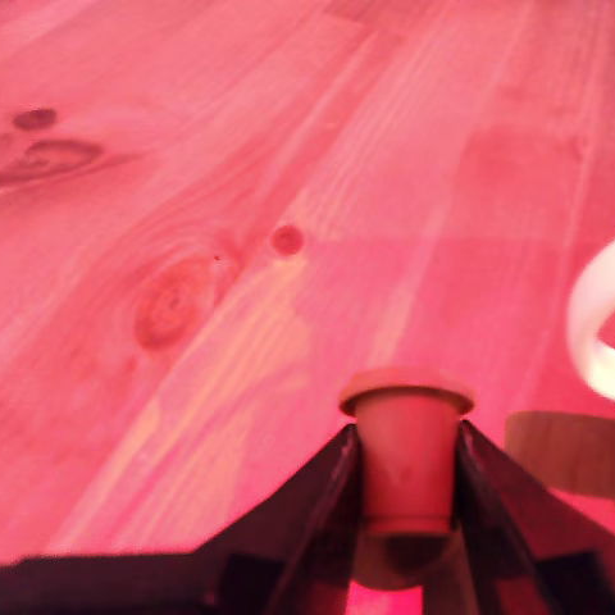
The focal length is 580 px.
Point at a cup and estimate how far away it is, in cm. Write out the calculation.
Pixel: (408, 409)
Opposite edges: (406, 368), (406, 534)
Size in pixels = 534 - 368 = 166 px
Physical size ~ 3.0 cm
Depth = focal length * physical size / size in pixels = 580 * 3.0 / 166 = 10.5 cm
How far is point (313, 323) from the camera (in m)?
0.168
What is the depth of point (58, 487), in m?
0.132
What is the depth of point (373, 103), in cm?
24.2
